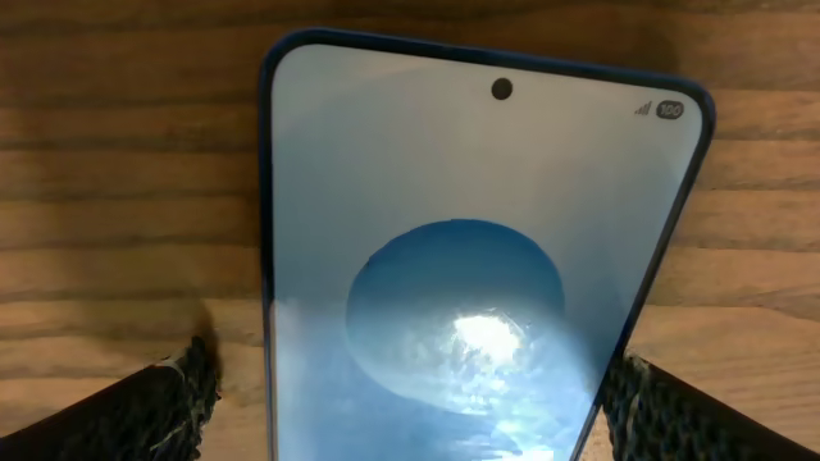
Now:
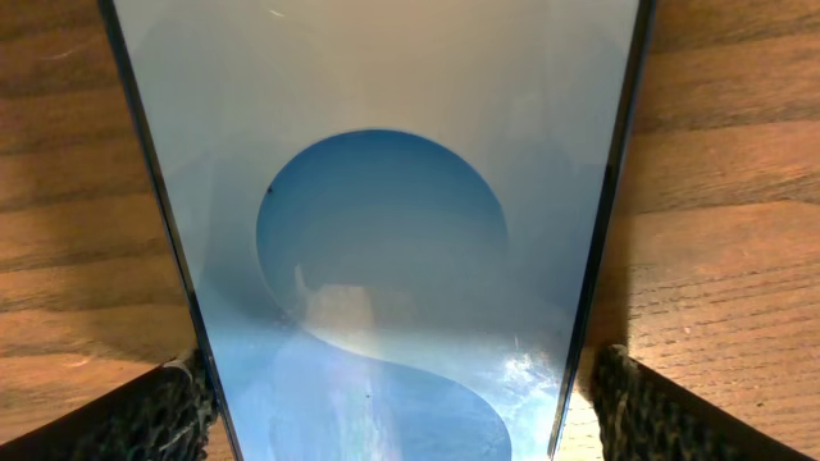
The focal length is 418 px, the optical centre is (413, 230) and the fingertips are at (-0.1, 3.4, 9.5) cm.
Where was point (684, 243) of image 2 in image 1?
[682, 331]
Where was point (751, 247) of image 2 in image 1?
[730, 340]
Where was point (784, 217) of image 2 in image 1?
[758, 319]
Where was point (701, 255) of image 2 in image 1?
[692, 342]
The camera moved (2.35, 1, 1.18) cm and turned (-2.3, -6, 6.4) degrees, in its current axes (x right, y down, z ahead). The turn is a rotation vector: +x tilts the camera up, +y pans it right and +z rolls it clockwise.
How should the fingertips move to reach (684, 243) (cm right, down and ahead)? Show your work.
Same point in image 1: (682, 331)
Lens distortion: small
Without the rotation = (682, 331) rotated by (2.3, 6, -6.4) degrees = (756, 285)
Parallax in x = 756 - 684 = 72 px
Pixels from centre = 756 - 413 = 343 px
Depth = (focal length · move right - pixels from centre · move ahead) / parallax = (418 · 2.35 - 343 · 1.18) / 72 = (982.3 - 404.74) / 72 = 577.56 / 72 = 8.0 cm
Right of the camera = (x - centre x) · depth / focal length = (684 - 413) · 8.0 / 418 = 5.2 cm
Down from the camera = (y - centre y) · depth / focal length = (243 - 230) · 8.0 / 418 = 0.2 cm
Offset = (right, down, depth) - fingertips = (5.2, 0.2, 8.0) - (-0.1, 3.4, 9.5) = (5.3, -3.2, -1.5) cm
Between the fingers? no
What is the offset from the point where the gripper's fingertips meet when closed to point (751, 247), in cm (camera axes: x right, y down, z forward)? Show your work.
Same point in image 1: (730, 340)
Lens distortion: small
Without the rotation = (730, 340) rotated by (2.3, 6, -6.4) degrees = (813, 290)
Parallax in x = 813 - 751 = 62 px
Pixels from centre = 813 - 413 = 400 px
Depth = (focal length · move right - pixels from centre · move ahead) / parallax = (418 · 2.35 - 400 · 1.18) / 62 = (982.3 - 472) / 62 = 510.3 / 62 = 8.2 cm
Right of the camera = (x - centre x) · depth / focal length = (751 - 413) · 8.2 / 418 = 6.6 cm
Down from the camera = (y - centre y) · depth / focal length = (247 - 230) · 8.2 / 418 = 0.3 cm
Offset = (right, down, depth) - fingertips = (6.6, 0.3, 8.2) - (-0.1, 3.4, 9.5) = (6.7, -3.1, -1.3) cm
Between the fingers? no
